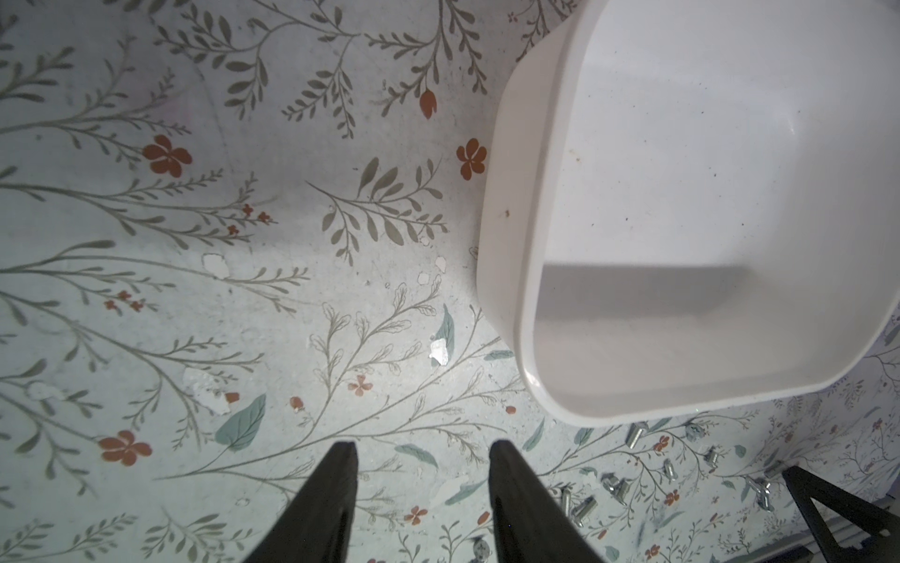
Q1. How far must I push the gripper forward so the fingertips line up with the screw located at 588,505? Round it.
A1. Approximately 8 centimetres

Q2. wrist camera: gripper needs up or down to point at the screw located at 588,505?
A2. Down

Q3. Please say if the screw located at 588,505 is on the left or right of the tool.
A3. Right

